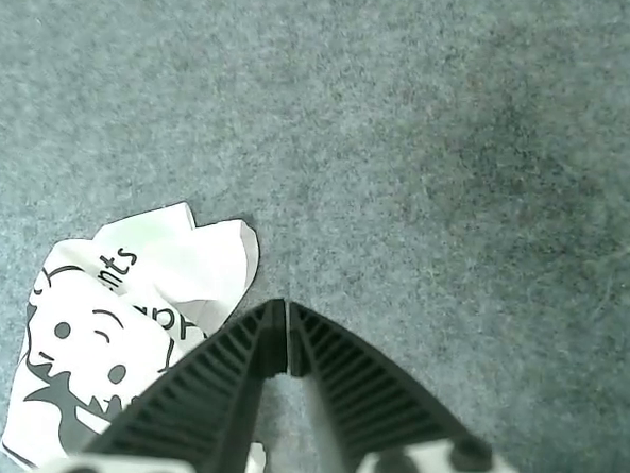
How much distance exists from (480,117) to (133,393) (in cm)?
25.6

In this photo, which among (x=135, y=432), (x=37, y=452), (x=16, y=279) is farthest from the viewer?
(x=16, y=279)

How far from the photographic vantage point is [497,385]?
274mm

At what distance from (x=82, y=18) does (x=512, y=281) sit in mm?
349

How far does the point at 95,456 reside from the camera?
0.253 ft

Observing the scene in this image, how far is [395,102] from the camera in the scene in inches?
11.84

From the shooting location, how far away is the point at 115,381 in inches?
10.58

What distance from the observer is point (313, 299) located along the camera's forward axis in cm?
29.9

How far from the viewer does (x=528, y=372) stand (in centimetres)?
27.2

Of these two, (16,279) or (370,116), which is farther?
(16,279)

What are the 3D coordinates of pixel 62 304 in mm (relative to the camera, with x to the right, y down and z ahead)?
(-141, 38, 268)

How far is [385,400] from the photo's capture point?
9.2cm

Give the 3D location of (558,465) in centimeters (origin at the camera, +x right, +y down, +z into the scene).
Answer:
(13.3, 12.5, 26.4)

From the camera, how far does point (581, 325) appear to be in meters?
0.268

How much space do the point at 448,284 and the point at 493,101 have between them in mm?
113

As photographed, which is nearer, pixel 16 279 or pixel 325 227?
pixel 325 227

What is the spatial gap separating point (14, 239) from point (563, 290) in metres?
0.365

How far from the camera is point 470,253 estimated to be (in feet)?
0.929

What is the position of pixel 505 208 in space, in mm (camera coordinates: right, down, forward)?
(111, -16, 282)

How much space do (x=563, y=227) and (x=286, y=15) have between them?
0.220 metres

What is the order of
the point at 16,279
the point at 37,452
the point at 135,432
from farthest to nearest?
the point at 16,279 > the point at 37,452 > the point at 135,432

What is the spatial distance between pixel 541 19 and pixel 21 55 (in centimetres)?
36.4
